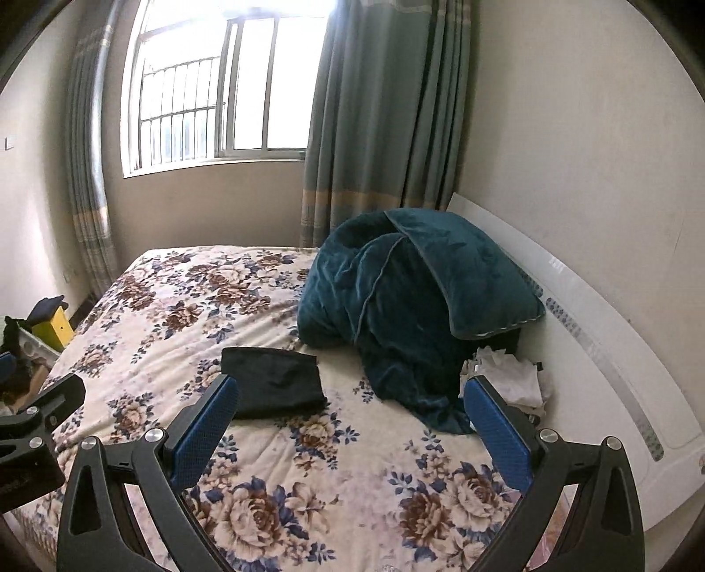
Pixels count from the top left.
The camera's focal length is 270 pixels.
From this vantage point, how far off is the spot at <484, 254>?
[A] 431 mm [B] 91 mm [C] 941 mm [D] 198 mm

[C] 941 mm

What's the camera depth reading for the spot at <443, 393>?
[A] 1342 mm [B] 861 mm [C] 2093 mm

[B] 861 mm

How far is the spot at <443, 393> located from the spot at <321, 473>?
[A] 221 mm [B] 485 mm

[B] 485 mm

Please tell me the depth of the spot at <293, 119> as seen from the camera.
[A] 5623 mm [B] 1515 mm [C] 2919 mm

[B] 1515 mm

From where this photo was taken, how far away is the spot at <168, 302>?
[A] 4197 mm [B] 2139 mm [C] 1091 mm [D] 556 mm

[C] 1091 mm

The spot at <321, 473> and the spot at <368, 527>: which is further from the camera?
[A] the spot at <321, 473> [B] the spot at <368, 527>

[A] the spot at <321, 473>

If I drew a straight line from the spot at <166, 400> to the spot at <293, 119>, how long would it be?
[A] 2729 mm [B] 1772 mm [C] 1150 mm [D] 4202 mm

[B] 1772 mm

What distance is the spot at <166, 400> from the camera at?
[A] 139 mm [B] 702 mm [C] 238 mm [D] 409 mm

[B] 702 mm

